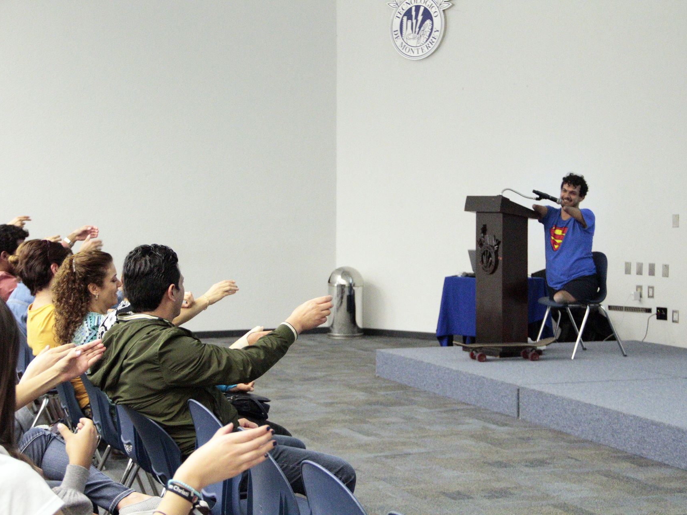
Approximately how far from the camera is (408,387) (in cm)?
581

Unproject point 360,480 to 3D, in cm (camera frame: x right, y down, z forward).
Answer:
(8, 103, 349)

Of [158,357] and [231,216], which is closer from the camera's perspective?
[158,357]

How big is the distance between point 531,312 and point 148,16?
208 inches

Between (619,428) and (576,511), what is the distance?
1048 millimetres

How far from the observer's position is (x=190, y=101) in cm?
866

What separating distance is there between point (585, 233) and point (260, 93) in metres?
4.67

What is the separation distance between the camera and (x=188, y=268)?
342 inches

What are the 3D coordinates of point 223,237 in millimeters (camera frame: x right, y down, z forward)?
(-1411, -229, 8890)

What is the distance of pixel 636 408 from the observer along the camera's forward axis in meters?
3.96

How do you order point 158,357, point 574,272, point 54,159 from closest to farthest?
point 158,357, point 574,272, point 54,159

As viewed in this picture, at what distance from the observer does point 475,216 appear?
8.18 metres

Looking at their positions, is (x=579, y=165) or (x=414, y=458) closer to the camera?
(x=414, y=458)

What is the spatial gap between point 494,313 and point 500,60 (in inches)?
137

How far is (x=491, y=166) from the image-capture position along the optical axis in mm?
7969

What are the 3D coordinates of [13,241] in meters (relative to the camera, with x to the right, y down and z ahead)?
(-2.01, -0.10, 4.66)

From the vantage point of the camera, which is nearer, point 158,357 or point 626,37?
point 158,357

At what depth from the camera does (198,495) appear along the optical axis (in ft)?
4.31

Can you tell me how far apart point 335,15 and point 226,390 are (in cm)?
717

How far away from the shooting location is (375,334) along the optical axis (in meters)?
9.11

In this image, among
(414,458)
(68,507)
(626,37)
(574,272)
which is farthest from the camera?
(626,37)

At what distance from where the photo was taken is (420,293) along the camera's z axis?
8.64 m

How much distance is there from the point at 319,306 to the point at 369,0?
7349mm
